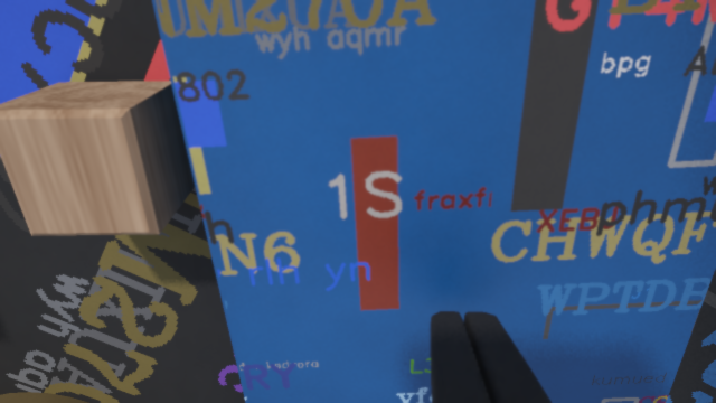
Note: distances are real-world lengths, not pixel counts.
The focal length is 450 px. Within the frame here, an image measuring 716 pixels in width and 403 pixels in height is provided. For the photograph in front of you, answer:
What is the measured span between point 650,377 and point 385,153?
98 mm

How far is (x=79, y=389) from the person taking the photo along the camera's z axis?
0.519 ft

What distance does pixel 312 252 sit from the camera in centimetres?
10.3

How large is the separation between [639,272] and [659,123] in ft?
0.120

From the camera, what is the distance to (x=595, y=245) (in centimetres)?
10.3

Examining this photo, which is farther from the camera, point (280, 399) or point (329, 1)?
point (280, 399)

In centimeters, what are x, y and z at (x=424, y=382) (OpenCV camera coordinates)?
(1.8, 4.9, 12.2)

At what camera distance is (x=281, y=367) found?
0.119 m

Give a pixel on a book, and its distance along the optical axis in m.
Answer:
(451, 185), 0.096 m

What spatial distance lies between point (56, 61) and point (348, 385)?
110mm

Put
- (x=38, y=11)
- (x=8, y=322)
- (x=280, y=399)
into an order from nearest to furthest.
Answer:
1. (x=38, y=11)
2. (x=280, y=399)
3. (x=8, y=322)

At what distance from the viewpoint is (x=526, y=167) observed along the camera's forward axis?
0.094 meters

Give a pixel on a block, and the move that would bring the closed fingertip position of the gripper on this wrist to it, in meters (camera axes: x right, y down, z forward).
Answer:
(96,157), offset (-0.076, -0.036, -0.016)

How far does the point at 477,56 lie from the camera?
0.084 m

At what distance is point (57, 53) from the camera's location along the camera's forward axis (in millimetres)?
108

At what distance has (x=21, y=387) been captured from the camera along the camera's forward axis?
158mm

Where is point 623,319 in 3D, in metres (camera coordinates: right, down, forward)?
(0.066, 0.029, 0.113)

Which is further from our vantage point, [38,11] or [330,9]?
[38,11]

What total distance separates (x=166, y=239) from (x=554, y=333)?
0.109m
